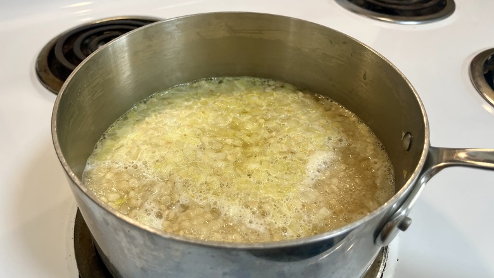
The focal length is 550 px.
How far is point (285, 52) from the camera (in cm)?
41.9
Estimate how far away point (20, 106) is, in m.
0.39
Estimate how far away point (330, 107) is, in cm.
42.3
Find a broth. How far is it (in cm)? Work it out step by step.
Position in the image: (240, 161)
Edge pixels: (90, 158), (392, 169)
Size in pixels = √((392 - 90)² + (169 - 158)²) = 302 px
Physical size ≈ 20.5 cm
Depth = focal length · physical size / size in pixels = 550 · 20.5 / 302 = 37.3 cm
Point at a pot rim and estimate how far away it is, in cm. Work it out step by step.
Position in the image: (239, 245)
Edge pixels: (54, 143), (418, 176)
Size in pixels = √((418 - 54)² + (176 - 143)²) = 365 px
Physical size ≈ 16.9 cm
Depth = focal length · physical size / size in pixels = 550 · 16.9 / 365 = 25.5 cm
